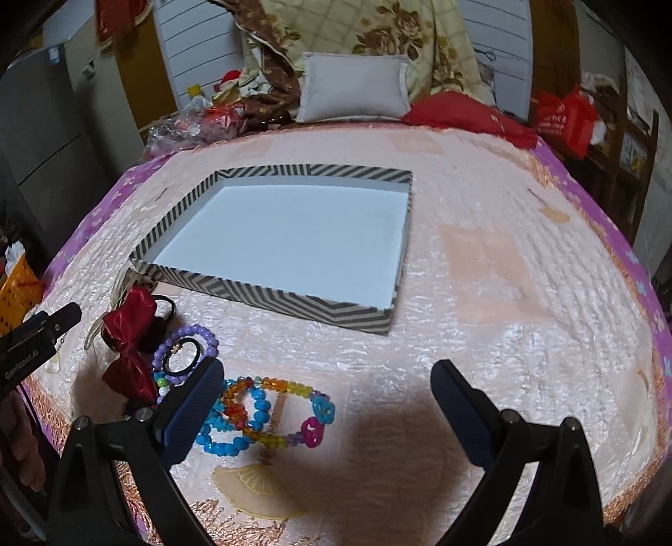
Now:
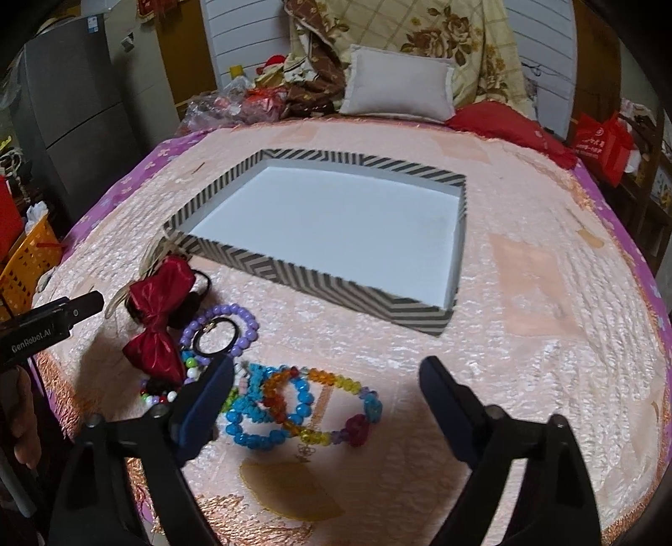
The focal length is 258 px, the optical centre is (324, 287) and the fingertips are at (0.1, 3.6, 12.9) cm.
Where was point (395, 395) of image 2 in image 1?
[347, 396]
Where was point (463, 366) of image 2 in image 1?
[413, 361]
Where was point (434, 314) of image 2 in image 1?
[373, 314]
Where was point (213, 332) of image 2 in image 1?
[179, 352]
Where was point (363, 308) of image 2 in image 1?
[309, 315]
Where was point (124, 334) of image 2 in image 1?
[104, 363]
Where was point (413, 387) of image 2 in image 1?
[364, 388]
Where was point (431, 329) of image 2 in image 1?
[375, 328]
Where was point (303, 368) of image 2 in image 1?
[256, 378]
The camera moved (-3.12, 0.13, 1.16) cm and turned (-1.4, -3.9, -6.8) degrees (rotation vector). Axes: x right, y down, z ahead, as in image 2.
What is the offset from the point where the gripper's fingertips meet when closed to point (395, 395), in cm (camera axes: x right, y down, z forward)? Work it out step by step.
Same point in image 1: (347, 396)
Lens distortion: too large to triangulate
Estimated depth ~ 16.4 cm
Right of the camera ~ 5.0 cm
Down from the camera ~ 7.6 cm
Offset = (right, down, depth) - fingertips = (5.0, 7.6, 16.4) - (0.1, 3.6, 12.9) = (4.9, 4.0, 3.5) cm
Would closing now pinch that exact spot? no
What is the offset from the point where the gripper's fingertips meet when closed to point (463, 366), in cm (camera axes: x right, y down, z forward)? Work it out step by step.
Same point in image 1: (413, 361)
Lens distortion: too large to triangulate
Estimated depth ~ 16.9 cm
Right of the camera ~ 10.6 cm
Down from the camera ~ 6.0 cm
Offset = (right, down, depth) - fingertips = (10.6, 6.0, 16.9) - (0.1, 3.6, 12.9) = (10.5, 2.4, 4.0) cm
Would closing now pinch that exact spot? no
